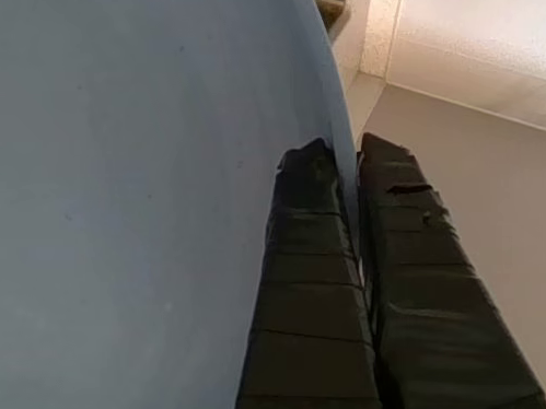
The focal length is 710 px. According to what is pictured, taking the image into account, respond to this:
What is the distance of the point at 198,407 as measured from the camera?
0.142 metres

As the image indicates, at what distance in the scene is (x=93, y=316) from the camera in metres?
0.150

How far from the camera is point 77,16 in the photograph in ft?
0.445

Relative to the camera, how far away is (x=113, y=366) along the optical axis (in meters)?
0.149

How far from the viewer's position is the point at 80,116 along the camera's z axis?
0.142 metres

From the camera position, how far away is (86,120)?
14.2 centimetres

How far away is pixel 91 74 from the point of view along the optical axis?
0.456ft

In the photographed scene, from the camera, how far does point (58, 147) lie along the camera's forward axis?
0.476 feet
